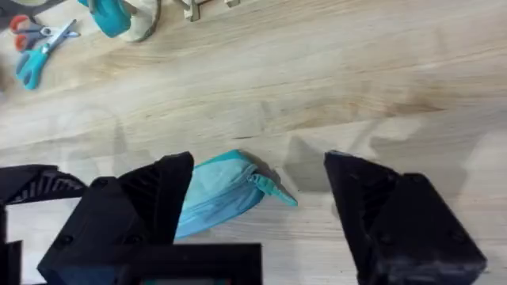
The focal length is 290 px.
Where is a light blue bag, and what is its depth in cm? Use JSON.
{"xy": [227, 188], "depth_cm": 34.2}
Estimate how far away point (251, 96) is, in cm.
39.3
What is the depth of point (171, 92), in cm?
45.1
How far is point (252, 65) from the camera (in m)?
0.394
